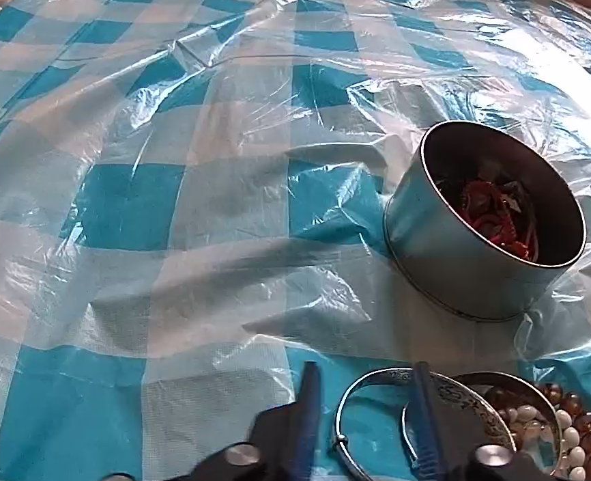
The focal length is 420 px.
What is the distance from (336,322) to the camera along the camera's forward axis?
165 millimetres

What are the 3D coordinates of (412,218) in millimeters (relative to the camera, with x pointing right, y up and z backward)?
(52, 10, -184)

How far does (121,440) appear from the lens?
0.125 metres

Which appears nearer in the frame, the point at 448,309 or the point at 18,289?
the point at 18,289

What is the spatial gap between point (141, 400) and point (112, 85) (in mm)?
194

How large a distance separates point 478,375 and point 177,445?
0.410 feet

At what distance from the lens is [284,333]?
0.158 m

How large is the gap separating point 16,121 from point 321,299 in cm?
18.6

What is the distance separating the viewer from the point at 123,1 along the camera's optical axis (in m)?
0.374

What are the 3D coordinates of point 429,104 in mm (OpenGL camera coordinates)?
(92, 97, -277)

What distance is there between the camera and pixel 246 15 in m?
0.370

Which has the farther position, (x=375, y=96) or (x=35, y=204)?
(x=375, y=96)

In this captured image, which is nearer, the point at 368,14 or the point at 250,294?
the point at 250,294

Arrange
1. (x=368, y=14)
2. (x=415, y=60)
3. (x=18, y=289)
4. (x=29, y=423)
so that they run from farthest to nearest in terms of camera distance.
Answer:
(x=368, y=14)
(x=415, y=60)
(x=18, y=289)
(x=29, y=423)

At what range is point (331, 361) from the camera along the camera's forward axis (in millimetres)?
155

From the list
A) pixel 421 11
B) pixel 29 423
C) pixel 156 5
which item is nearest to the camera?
pixel 29 423

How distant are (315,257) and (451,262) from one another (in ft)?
0.196

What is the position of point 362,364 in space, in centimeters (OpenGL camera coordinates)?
(2.5, -4.8, -15.7)

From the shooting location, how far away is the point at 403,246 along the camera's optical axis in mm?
193

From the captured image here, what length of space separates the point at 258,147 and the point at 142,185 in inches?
2.55

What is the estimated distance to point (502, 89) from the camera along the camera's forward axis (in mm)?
327

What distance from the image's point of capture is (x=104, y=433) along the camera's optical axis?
12.5 cm
